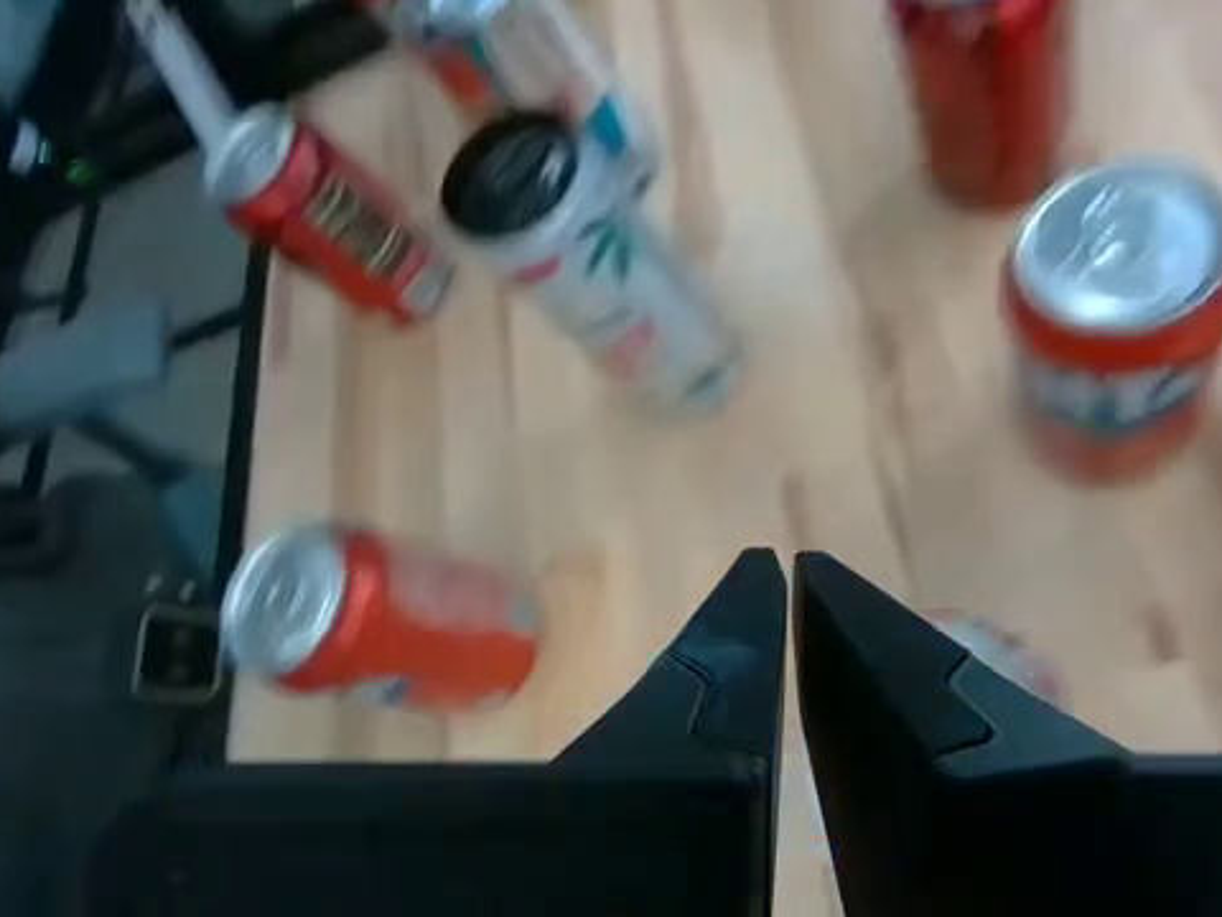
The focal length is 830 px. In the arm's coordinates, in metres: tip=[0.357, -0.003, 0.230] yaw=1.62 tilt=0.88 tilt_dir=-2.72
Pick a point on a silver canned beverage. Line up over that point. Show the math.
Silver canned beverage: at (543, 215)
Where the gripper would land: (1004, 754)
Gap right in the picture ≈ -0.105 m
Gap up in the picture ≈ 0.151 m
Picture right, in the arm's axes = (cos(yaw), sin(yaw)) = (cos(1.62), sin(1.62)) = (-0.049, 0.999)
Picture up, in the arm's axes = (-sin(yaw), cos(yaw)) = (-0.999, -0.049)
Move = gap right * picture right + gap up * picture up = -0.105 * (-0.049, 0.999) + 0.151 * (-0.999, -0.049) = (-0.146, -0.112) m
Target = tip + move = (0.357, -0.003) + (-0.146, -0.112) = (0.211, -0.115) m
Length of the move = sqrt((-0.146)^2 + (-0.112)^2) = 0.184 m
Lined up already (within 0.02 m)? 0.184 >= 0.02, so no
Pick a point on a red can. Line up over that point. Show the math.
Red can: at (1126, 284)
Where the gripper would land: (1004, 754)
Gap right in the picture ≈ 0.058 m
Gap up in the picture ≈ 0.104 m
Picture right, in the arm's axes = (cos(yaw), sin(yaw)) = (cos(1.62), sin(1.62)) = (-0.049, 0.999)
Picture up, in the arm's axes = (-sin(yaw), cos(yaw)) = (-0.999, -0.049)
Move = gap right * picture right + gap up * picture up = 0.058 * (-0.049, 0.999) + 0.104 * (-0.999, -0.049) = (-0.107, 0.053) m
Target = tip + move = (0.357, -0.003) + (-0.107, 0.053) = (0.250, 0.050) m
Length of the move = sqrt((-0.107)^2 + 0.053^2) = 0.119 m
Lined up already (within 0.02 m)? 0.119 >= 0.02, so no
